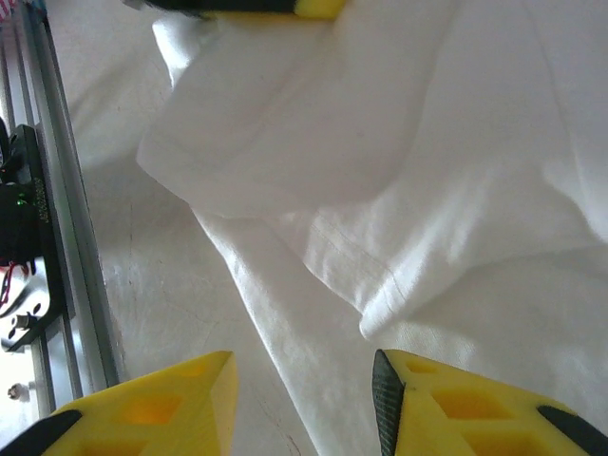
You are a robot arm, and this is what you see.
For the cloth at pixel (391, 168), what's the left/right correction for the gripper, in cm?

Right 3.7 cm.

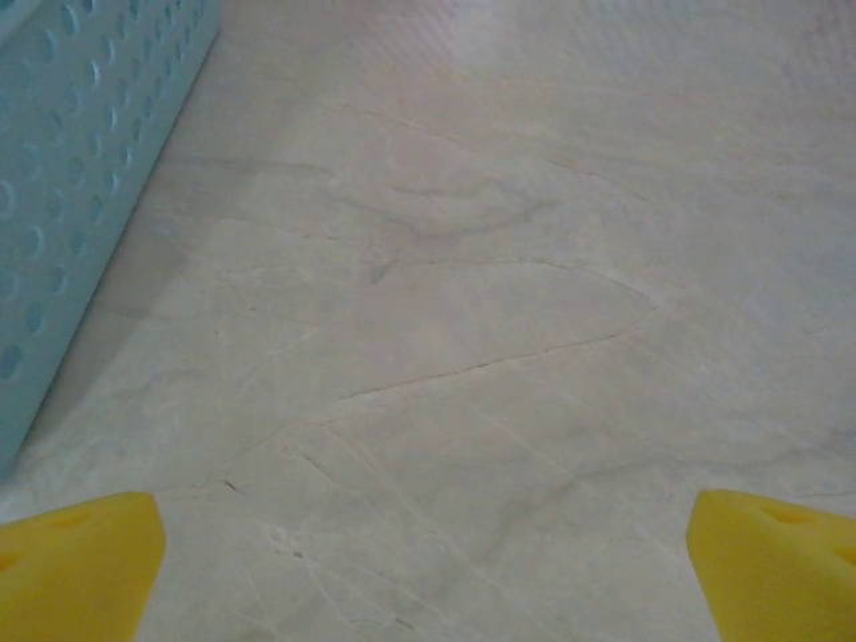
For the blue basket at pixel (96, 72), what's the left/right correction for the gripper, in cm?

Left 10.2 cm.

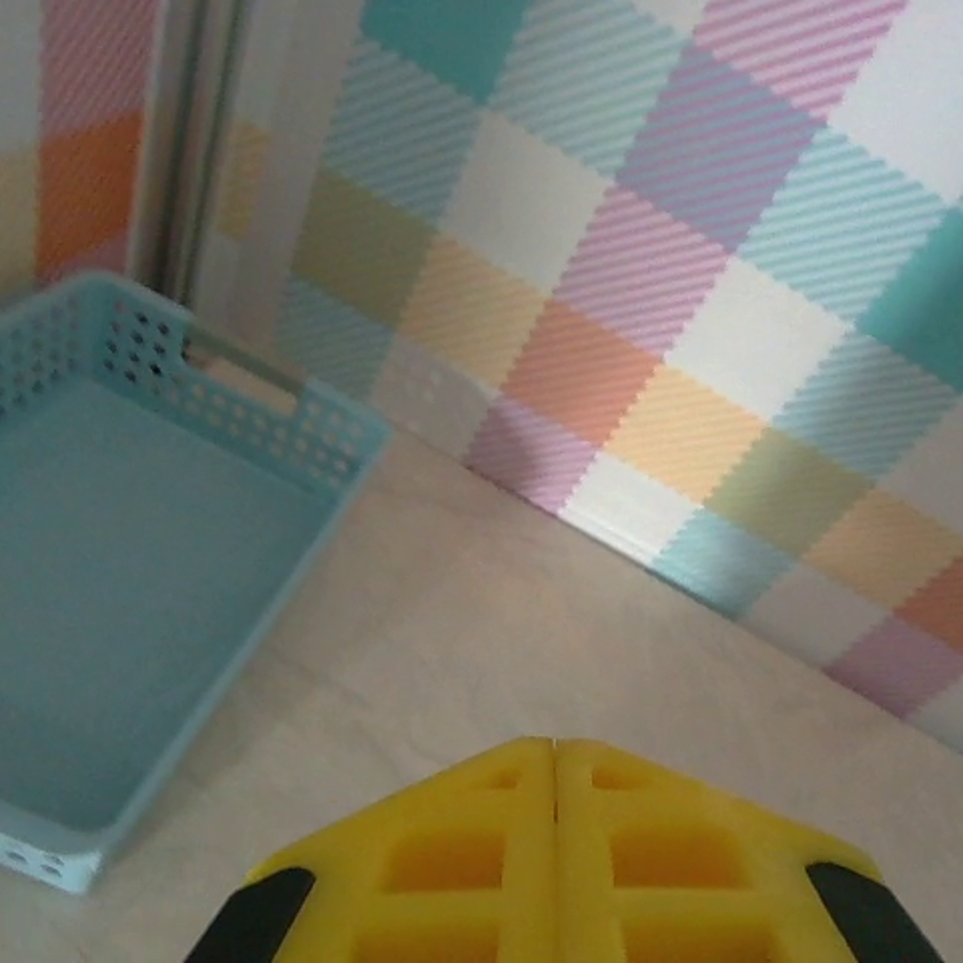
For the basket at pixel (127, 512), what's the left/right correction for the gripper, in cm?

Left 24.8 cm.

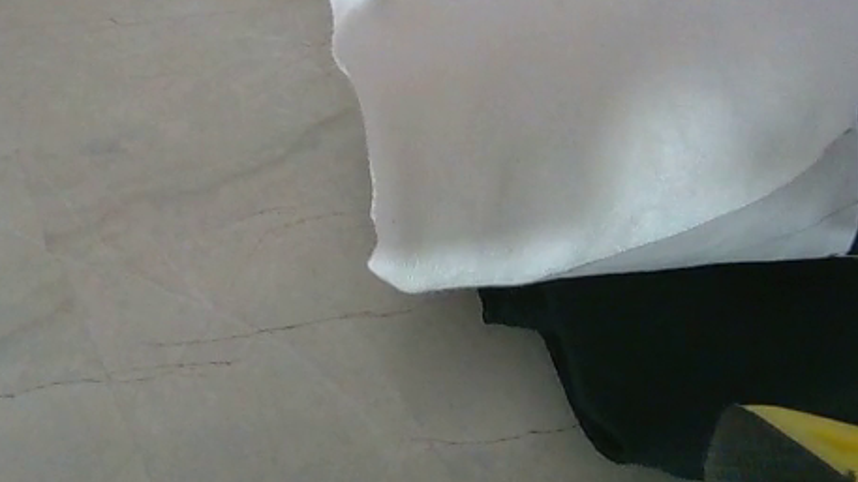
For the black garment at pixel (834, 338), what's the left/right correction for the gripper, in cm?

Right 9.3 cm.

